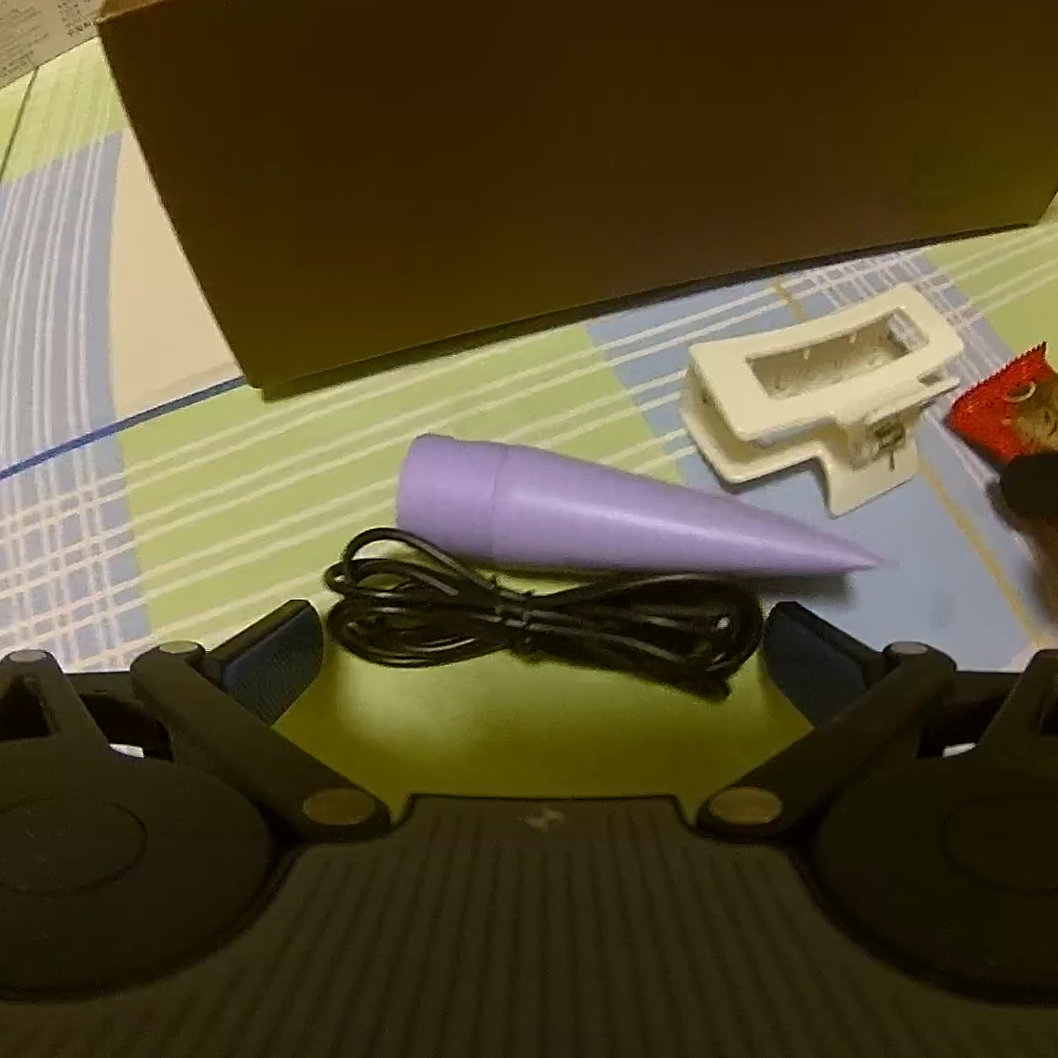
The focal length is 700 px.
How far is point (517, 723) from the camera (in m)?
0.15
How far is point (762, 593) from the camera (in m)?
0.17
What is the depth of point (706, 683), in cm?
15.1
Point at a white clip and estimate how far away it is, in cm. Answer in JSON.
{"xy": [834, 391], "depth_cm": 16.9}
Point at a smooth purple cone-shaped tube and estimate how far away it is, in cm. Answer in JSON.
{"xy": [503, 505], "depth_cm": 14.8}
